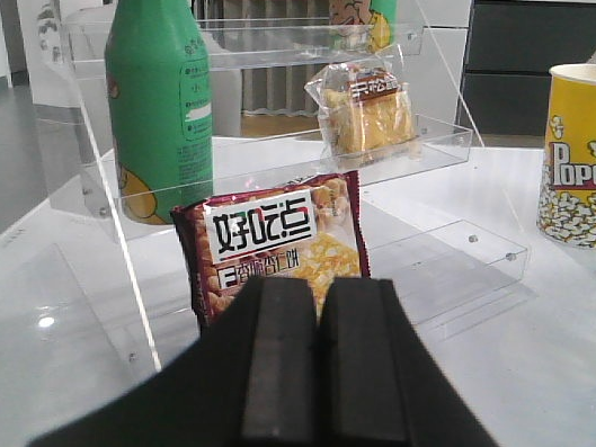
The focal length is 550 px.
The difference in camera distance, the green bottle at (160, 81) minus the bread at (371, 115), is -13 centimetres.
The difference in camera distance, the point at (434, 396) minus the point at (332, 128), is -40 centimetres.
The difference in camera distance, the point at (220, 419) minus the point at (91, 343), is -36 centimetres.
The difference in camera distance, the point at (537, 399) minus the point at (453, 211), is -29 centimetres.
